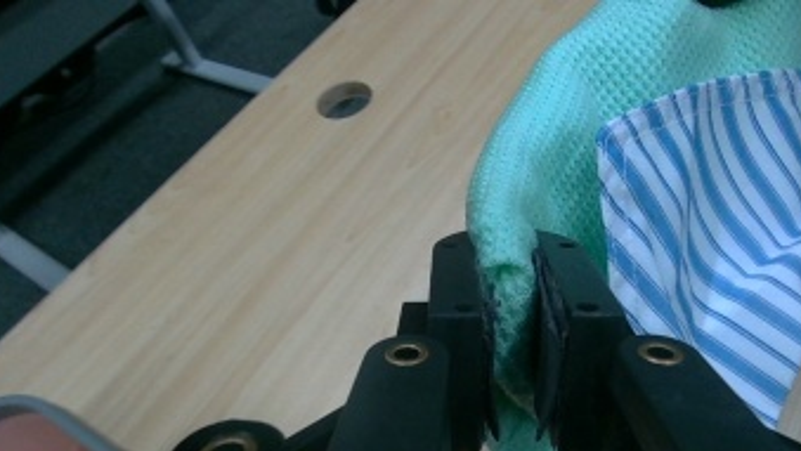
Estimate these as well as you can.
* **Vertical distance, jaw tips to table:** 18 cm
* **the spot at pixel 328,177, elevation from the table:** 0 cm
